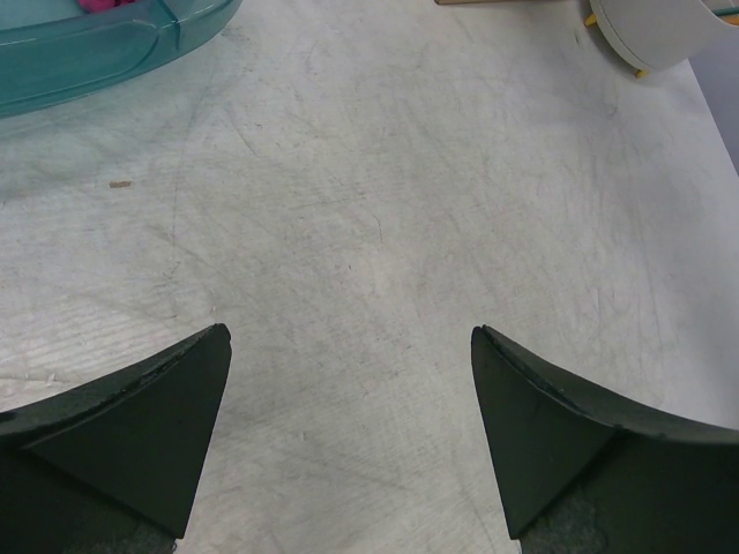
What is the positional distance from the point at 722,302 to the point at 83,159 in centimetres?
60.8

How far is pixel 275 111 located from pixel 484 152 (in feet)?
0.582

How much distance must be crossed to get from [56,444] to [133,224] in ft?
0.653

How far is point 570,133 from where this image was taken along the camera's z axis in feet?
1.443

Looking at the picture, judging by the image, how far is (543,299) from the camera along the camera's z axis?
0.369 meters

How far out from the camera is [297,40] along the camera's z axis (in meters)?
0.318

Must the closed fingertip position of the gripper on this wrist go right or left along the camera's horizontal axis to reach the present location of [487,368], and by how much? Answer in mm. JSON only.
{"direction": "right", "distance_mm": 40}

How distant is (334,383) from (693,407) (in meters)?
0.372

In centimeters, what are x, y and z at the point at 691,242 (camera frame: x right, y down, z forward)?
(35.8, -4.3, 49.7)

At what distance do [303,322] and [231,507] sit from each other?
10.5 centimetres

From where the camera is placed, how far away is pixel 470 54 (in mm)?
399

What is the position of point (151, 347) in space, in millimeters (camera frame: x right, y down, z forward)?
(-110, 34, 232)

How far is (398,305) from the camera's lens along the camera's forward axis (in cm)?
30.5

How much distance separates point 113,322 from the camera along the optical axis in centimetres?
22.6

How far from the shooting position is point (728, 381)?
467mm

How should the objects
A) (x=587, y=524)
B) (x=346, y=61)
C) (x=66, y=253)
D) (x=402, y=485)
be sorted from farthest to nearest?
(x=346, y=61)
(x=402, y=485)
(x=66, y=253)
(x=587, y=524)

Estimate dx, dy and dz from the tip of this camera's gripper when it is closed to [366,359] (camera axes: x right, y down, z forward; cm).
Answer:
(0.5, 3.1, 13.6)

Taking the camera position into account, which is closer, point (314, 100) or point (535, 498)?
point (535, 498)

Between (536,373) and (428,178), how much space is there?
263 millimetres

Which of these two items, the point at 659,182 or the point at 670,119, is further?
the point at 670,119

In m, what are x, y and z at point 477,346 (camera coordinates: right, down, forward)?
(0.035, 0.021, 0.145)

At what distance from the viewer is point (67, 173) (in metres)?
0.232

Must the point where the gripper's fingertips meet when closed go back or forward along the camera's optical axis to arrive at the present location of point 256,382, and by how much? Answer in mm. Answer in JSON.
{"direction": "forward", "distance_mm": 102}

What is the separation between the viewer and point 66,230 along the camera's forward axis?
0.226 m

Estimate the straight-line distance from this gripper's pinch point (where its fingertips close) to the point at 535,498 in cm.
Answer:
7.4

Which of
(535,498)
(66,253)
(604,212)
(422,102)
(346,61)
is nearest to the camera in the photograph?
(535,498)

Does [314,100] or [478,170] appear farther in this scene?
[478,170]
